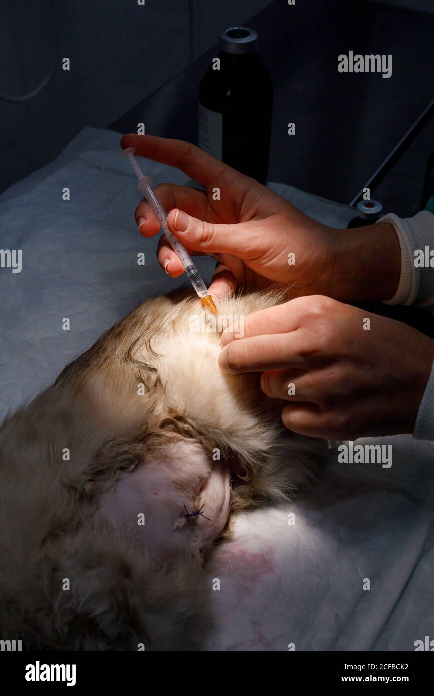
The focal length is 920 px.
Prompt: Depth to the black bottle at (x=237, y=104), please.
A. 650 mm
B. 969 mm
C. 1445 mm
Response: A.

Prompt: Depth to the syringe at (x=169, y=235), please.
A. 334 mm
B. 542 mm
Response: B.

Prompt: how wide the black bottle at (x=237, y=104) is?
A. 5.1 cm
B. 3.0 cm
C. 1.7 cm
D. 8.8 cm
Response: A.

